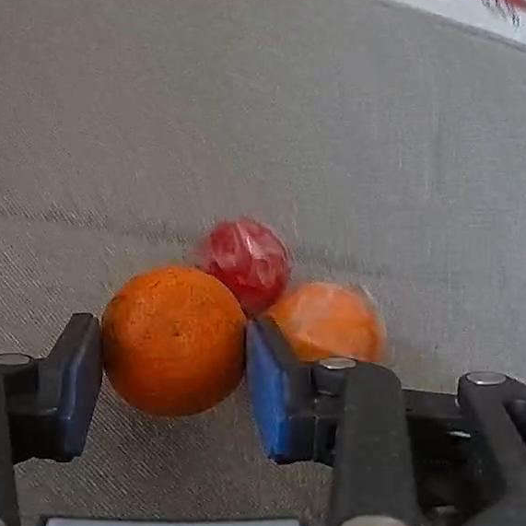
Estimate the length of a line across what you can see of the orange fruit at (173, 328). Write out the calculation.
Actual span ~ 3.3 cm
Edges: (173, 266), (173, 415)
Span in the image = 415 - 266 = 149 px
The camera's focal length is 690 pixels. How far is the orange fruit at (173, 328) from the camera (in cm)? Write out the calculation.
Distance from the camera = focal length * actual span / span in the image = 690 * 3.3 / 149 = 15.3 cm
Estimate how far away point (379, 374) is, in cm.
9.9
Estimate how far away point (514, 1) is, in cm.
47.2
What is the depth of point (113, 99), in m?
0.276
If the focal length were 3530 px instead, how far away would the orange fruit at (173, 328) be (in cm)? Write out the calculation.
Distance from the camera = focal length * actual span / span in the image = 3530 * 3.3 / 149 = 78.2 cm
